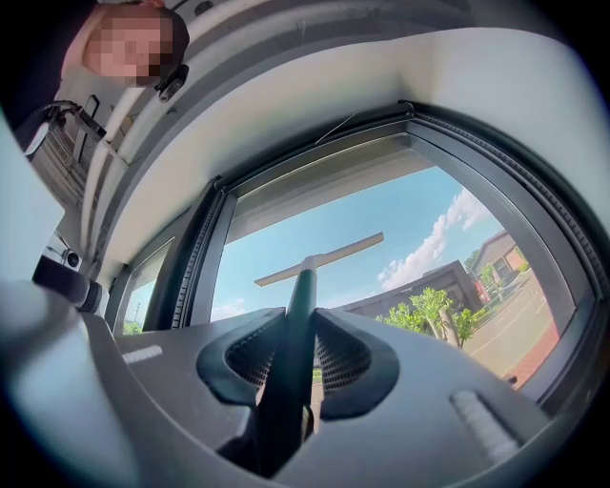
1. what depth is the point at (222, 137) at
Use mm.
441 mm.
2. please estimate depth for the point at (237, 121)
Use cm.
I'd estimate 40.9 cm.
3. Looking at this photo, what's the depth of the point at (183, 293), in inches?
It's roughly 9.7 in from the lens.
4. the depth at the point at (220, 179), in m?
Estimated at 0.490 m.
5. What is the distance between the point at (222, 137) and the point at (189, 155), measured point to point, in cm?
Just about 17.0 cm.
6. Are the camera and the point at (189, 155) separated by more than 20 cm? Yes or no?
Yes.
